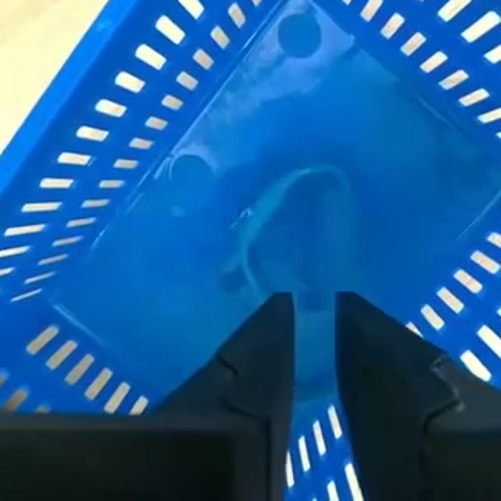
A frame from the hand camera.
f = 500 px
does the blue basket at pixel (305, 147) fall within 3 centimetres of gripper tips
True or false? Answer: False.
